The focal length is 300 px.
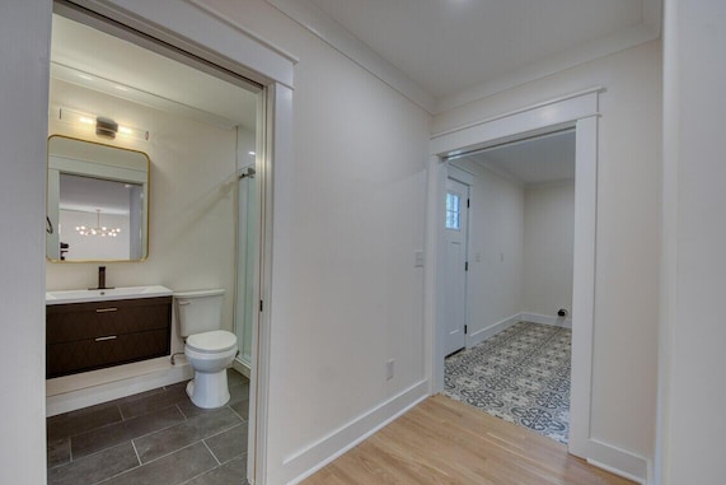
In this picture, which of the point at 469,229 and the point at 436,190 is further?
the point at 469,229

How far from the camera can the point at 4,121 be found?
807 millimetres

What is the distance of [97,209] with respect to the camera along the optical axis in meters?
2.32

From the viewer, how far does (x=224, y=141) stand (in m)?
2.97

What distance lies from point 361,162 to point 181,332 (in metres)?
2.12

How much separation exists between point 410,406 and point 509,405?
0.80 metres

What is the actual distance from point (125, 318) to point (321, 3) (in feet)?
8.13

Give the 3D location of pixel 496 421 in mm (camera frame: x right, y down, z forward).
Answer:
(949, 1288, 2170)

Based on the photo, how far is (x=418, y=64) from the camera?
2128 millimetres

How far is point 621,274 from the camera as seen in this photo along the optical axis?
5.76 ft

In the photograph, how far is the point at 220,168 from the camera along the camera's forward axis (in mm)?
2928

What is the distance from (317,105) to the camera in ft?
5.43

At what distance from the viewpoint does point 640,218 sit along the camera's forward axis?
171cm

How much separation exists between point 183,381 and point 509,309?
15.0 ft

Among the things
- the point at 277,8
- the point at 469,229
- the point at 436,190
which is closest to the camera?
the point at 277,8

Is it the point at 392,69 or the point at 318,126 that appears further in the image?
the point at 392,69

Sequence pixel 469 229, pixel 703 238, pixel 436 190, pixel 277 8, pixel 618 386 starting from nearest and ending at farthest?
pixel 703 238, pixel 277 8, pixel 618 386, pixel 436 190, pixel 469 229

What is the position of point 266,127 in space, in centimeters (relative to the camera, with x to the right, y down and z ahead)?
(-48, -56, 148)

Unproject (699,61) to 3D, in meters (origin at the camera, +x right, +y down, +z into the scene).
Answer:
(0.65, -0.35, 0.62)

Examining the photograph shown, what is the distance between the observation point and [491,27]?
5.79ft

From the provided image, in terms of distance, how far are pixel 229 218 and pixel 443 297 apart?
2204mm

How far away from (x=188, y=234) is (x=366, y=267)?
1834mm

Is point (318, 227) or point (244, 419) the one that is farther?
point (244, 419)
